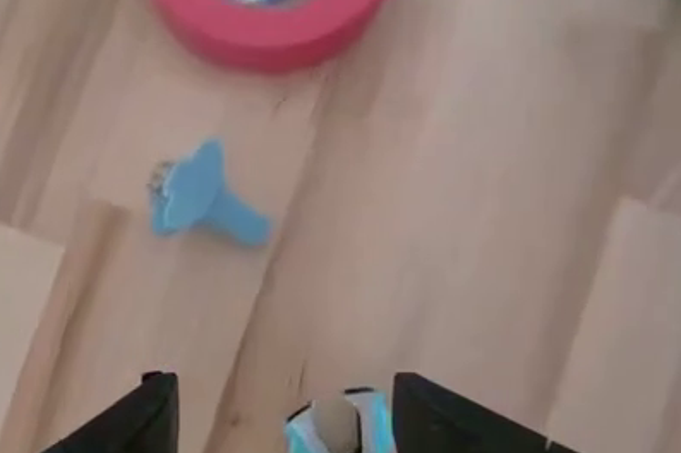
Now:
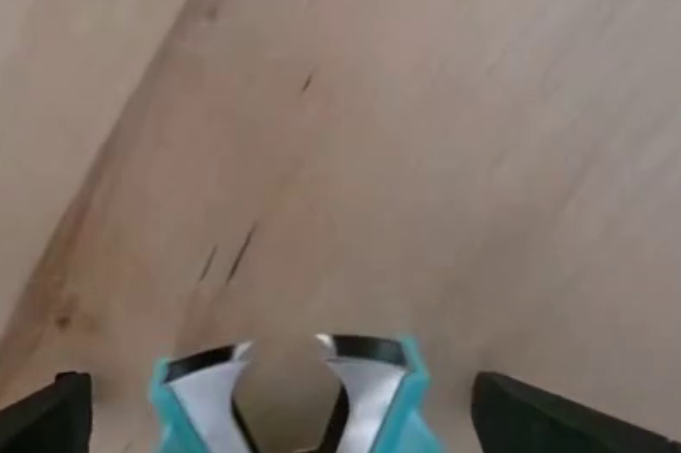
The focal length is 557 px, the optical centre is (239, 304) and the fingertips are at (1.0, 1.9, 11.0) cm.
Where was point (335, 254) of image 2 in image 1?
[341, 364]
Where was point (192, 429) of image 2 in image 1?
[302, 441]
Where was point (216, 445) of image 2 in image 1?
[315, 448]
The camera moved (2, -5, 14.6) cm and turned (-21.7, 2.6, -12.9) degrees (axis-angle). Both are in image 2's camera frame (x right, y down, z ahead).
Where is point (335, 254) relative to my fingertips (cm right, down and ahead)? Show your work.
Match in image 1: (341, 364)
Lens distortion: small
Without the rotation = (341, 364) rotated by (21.7, -2.6, 12.9) degrees = (325, 170)
Shift in y = 170 − 254 = -84 px
Pixels from centre = 170 − 304 = -134 px
Depth = (focal length × move down − pixels from centre × move ahead) ÷ shift = (557 × (-5) − (-134) × 14.6) ÷ (-84) = (-2785 − (-1956.4)) ÷ (-84) = -828.6 ÷ (-84) = 9.9 cm
Right of the camera = (x − centre x) × depth ÷ focal length = (335 − 239) × 9.9 ÷ 557 = 1.7 cm
Down from the camera = (y − centre y) × depth ÷ focal length = (254 − 304) × 9.9 ÷ 557 = -0.9 cm
From the fingertips = (right, down, depth) − fingertips = (1.7, -0.9, 9.9) − (1.0, 1.9, 11.0) = (0.7, -2.8, -1.1) cm
Between the fingers? no
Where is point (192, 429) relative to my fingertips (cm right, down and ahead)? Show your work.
Match in image 1: (302, 441)
Lens distortion: small
Without the rotation = (302, 441) rotated by (21.7, -2.6, 12.9) degrees = (267, 236)
Shift in y = 236 − 429 = -193 px
Pixels from centre = 236 − 304 = -68 px
Depth = (focal length × move down − pixels from centre × move ahead) ÷ shift = (557 × (-5) − (-68) × 14.6) ÷ (-193) = (-2785 − (-992.8)) ÷ (-193) = -1792.2 ÷ (-193) = 9.3 cm
Right of the camera = (x − centre x) × depth ÷ focal length = (192 − 239) × 9.3 ÷ 557 = -0.8 cm
Down from the camera = (y − centre y) × depth ÷ focal length = (429 − 304) × 9.3 ÷ 557 = 2.1 cm
From the fingertips = (right, down, depth) − fingertips = (-0.8, 2.1, 9.3) − (1.0, 1.9, 11.0) = (-1.8, 0.2, -1.7) cm
Between the fingers? yes
